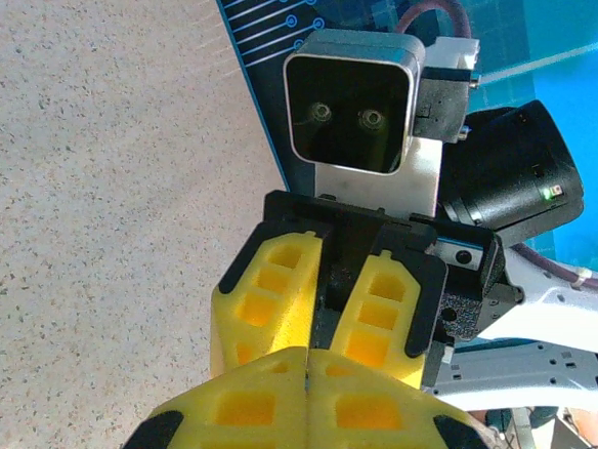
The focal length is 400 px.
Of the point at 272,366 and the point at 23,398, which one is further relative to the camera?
the point at 23,398

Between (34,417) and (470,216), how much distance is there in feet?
0.86

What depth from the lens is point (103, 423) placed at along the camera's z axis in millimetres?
262

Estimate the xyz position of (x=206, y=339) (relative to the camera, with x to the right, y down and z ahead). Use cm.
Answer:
(-9.0, 11.1, 38.5)

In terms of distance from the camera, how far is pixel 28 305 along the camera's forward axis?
23.2cm

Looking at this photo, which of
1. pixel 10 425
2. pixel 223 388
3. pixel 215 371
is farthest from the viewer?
pixel 10 425

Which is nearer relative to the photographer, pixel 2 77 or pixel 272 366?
pixel 272 366

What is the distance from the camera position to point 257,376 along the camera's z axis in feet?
0.25

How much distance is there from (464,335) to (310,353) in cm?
10.0

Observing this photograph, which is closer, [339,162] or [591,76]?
[339,162]

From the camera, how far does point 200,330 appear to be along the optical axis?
0.38 metres

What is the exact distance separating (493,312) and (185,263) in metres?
0.27

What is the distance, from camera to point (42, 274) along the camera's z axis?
0.24 meters

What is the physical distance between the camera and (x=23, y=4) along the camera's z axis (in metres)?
0.28

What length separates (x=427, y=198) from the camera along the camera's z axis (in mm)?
164

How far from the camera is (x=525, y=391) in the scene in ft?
1.25

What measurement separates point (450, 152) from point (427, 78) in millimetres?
94

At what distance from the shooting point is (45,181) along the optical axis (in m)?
0.26

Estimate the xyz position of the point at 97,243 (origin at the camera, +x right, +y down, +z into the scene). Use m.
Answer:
(-0.147, 0.014, 0.291)

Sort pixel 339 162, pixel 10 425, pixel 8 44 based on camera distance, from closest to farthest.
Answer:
pixel 339 162, pixel 10 425, pixel 8 44

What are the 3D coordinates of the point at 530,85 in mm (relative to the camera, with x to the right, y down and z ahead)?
(327, -195, 555)

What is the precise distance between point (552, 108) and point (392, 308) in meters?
0.58

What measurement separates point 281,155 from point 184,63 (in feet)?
0.88
